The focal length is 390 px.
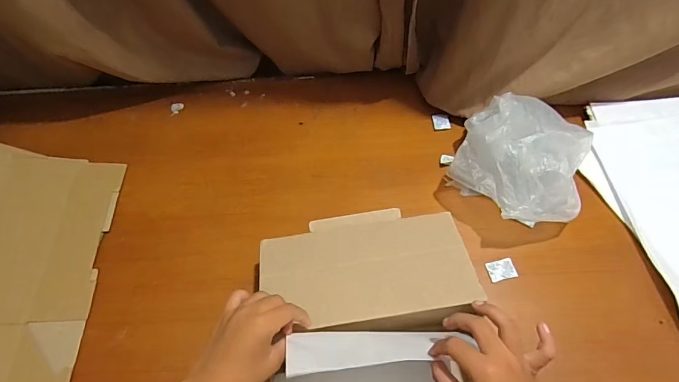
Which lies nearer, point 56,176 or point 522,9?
point 522,9

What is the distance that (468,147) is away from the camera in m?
0.584

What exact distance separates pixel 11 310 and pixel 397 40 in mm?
709

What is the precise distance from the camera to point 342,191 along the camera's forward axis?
2.189 feet

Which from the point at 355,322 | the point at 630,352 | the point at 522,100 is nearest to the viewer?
the point at 355,322

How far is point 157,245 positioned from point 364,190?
0.341 metres

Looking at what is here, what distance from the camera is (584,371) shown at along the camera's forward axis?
1.650 ft

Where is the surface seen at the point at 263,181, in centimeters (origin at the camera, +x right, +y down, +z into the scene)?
(-12.9, -1.7, 66.2)

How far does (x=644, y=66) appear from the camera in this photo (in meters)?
0.635

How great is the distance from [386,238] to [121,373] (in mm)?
392

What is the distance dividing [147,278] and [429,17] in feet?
1.994

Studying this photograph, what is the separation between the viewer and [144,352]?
0.528 metres

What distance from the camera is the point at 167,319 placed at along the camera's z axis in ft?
1.824

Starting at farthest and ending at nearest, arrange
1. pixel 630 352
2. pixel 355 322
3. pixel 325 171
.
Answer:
pixel 325 171 > pixel 630 352 > pixel 355 322

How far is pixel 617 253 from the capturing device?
1.853 ft

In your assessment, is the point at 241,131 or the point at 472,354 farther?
the point at 241,131

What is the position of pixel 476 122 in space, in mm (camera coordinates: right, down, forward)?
(215, -107, 614)

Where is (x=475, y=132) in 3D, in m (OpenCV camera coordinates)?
(0.203, -0.088, 0.582)

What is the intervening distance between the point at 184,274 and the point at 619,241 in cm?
64.8

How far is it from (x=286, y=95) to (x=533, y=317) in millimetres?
560

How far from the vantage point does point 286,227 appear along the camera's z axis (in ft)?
2.089

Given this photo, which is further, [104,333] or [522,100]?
[522,100]

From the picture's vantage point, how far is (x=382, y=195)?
2.169 feet
